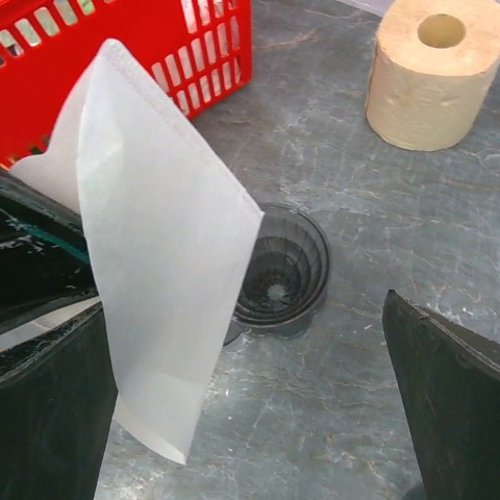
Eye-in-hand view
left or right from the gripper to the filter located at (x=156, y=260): left
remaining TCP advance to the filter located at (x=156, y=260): 0.9 centimeters
